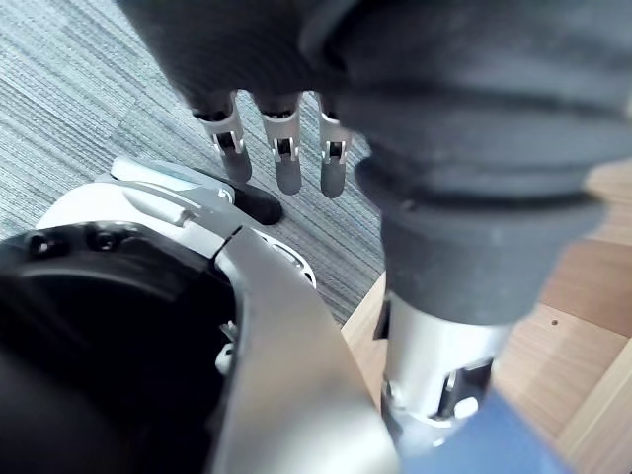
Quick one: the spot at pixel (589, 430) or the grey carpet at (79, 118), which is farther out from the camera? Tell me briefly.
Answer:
The grey carpet at (79, 118) is further.
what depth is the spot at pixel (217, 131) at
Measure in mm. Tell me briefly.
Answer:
It's roughly 140 millimetres from the lens.
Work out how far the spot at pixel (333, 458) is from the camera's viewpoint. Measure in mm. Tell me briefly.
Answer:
Somewhere near 64 millimetres.
